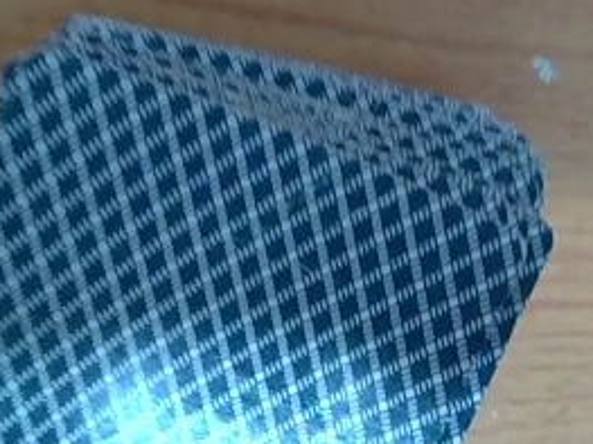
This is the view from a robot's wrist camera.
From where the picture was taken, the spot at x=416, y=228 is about 10.2 cm away.
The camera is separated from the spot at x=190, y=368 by 10.3 cm.
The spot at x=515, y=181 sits 10.9 cm from the camera.
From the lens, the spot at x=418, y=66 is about 12.4 cm away.
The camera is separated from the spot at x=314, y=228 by 10.0 cm.
